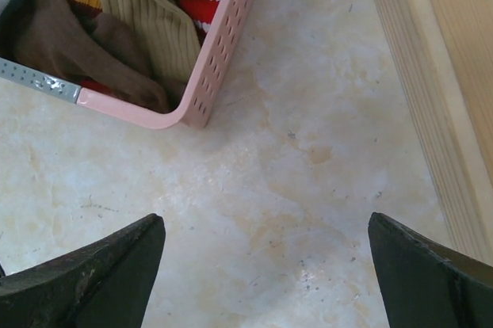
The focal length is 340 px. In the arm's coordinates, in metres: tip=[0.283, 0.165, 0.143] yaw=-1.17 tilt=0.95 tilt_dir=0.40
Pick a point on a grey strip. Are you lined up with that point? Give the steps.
Grey strip: pixel (17, 72)
Where the gripper would land if it went straight down: (269, 211)
Gap right in the image ~ -0.149 m
Gap up in the image ~ 0.084 m
Image right, in the arm's axes = (cos(yaw), sin(yaw)) = (cos(-1.17), sin(-1.17)) = (0.390, -0.921)
Image up, in the arm's axes = (-sin(yaw), cos(yaw)) = (0.921, 0.390)
Move = gap right * image right + gap up * image up = -0.149 * (0.390, -0.921) + 0.084 * (0.921, 0.390) = (0.019, 0.170) m
Target = tip + move = (0.283, 0.165) + (0.019, 0.170) = (0.302, 0.335) m
Distance to move = sqrt(0.019**2 + 0.170**2) = 0.171 m
Lined up (within 0.02 m)? 0.171 >= 0.02, so no
